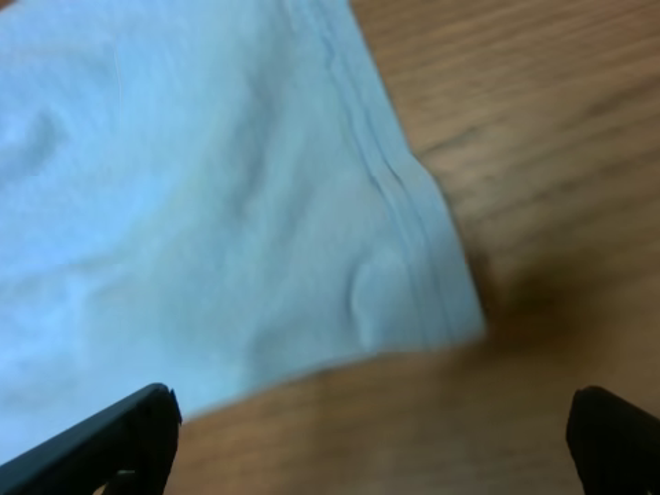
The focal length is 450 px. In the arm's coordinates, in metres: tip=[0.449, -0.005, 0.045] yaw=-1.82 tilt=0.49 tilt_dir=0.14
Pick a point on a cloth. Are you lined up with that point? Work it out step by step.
Cloth: pixel (198, 242)
Where the gripper would land: (405, 354)
Offset right in the image: about -0.078 m
Offset up in the image: about 0.037 m
Image right, in the arm's axes = (cos(yaw), sin(yaw)) = (cos(-1.82), sin(-1.82)) = (-0.247, -0.969)
Image up, in the arm's axes = (-sin(yaw), cos(yaw)) = (0.969, -0.247)
Move = offset right * image right + offset up * image up = -0.078 * (-0.247, -0.969) + 0.037 * (0.969, -0.247) = (0.055, 0.066) m
New position = tip + move = (0.449, -0.005) + (0.055, 0.066) = (0.504, 0.061) m
Length of the move = sqrt(0.055^2 + 0.066^2) = 0.086 m
Lined up (within 0.02 m)? 0.086 >= 0.02, so no
